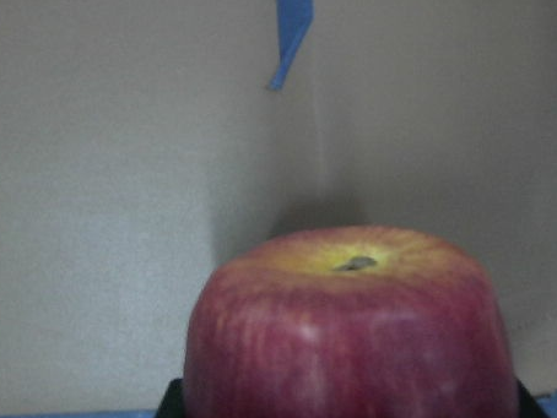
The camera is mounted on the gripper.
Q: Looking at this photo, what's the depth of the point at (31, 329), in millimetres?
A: 180 millimetres
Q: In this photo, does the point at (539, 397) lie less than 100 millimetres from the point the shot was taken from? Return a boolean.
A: False
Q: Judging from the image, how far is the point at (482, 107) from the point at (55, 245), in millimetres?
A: 131 millimetres
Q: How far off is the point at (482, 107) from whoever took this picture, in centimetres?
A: 15.7 centimetres
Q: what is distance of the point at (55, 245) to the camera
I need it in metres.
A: 0.174 metres
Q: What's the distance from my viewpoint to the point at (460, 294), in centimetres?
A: 13.9 centimetres
